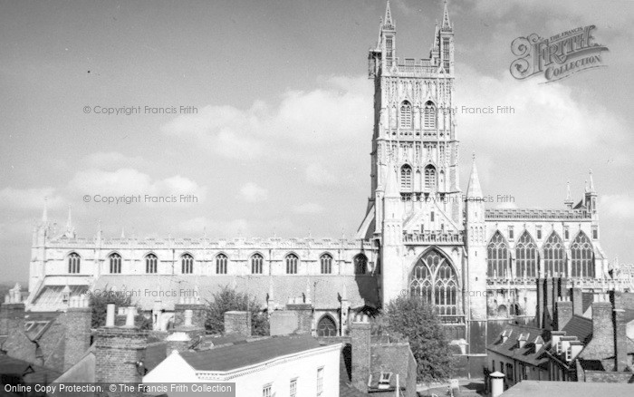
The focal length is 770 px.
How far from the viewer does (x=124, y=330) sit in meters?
16.3

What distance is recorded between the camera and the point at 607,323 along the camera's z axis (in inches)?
1200

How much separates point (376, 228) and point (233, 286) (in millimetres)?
15565

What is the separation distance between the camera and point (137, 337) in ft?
53.6

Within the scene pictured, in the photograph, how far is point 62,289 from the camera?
71.9 m

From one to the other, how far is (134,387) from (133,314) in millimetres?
2481

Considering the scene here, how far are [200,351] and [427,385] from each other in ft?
116

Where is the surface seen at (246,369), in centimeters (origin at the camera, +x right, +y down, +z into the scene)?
(-163, 396, 1778)

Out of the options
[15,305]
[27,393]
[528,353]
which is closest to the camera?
[27,393]

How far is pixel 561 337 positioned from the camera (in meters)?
33.6

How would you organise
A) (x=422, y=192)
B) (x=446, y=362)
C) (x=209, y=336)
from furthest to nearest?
1. (x=422, y=192)
2. (x=446, y=362)
3. (x=209, y=336)

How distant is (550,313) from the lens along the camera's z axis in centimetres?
4072

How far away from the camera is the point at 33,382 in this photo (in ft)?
56.8

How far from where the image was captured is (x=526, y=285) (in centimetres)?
7538

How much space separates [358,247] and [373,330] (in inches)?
862

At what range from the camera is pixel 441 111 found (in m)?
79.9

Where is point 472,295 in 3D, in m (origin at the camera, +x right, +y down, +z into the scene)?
(13.96, 8.75, 68.94)

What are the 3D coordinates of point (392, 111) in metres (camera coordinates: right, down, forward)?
(7.84, -9.06, 79.50)

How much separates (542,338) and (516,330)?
6.74m

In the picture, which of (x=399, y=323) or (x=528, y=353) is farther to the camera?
(x=399, y=323)

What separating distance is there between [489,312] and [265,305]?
2135 cm

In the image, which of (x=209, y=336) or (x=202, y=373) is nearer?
(x=202, y=373)

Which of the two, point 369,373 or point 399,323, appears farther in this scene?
point 399,323
